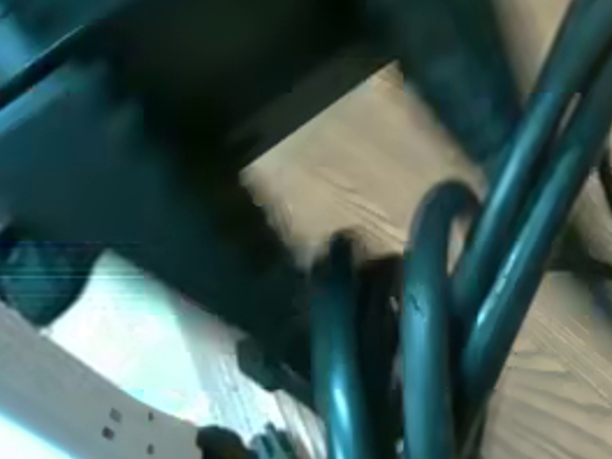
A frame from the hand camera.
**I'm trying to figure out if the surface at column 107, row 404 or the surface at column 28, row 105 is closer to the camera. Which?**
The surface at column 28, row 105

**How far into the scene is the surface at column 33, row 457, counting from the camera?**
About 39.6 cm

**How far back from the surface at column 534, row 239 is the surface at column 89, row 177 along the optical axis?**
About 3.1 cm

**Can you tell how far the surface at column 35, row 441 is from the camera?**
About 38.7 cm

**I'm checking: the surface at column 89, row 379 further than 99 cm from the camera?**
No

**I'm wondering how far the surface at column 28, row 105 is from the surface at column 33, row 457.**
About 33.0 cm

